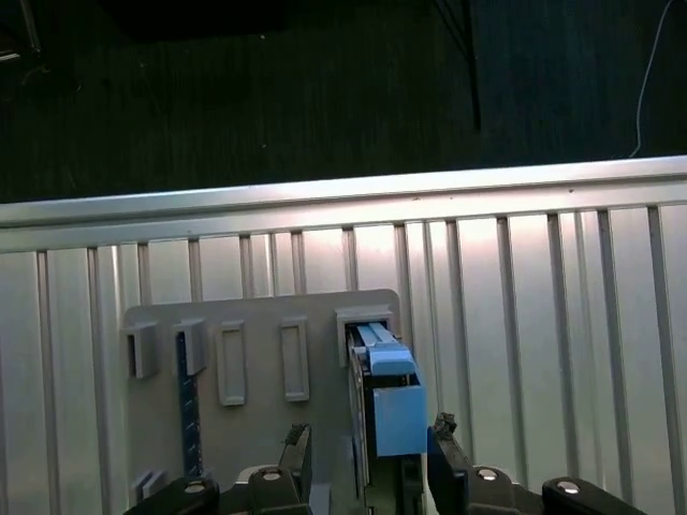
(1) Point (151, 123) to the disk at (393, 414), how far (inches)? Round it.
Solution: 46 inches
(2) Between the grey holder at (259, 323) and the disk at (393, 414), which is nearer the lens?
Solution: the disk
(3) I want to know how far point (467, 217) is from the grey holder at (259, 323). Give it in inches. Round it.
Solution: 7 inches
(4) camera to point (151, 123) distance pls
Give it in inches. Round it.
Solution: 44 inches
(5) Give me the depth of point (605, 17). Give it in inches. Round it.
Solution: 46 inches
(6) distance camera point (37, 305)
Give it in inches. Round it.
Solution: 13 inches
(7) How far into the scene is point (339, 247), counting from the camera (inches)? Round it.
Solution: 13 inches
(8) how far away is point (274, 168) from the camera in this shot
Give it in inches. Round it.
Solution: 44 inches
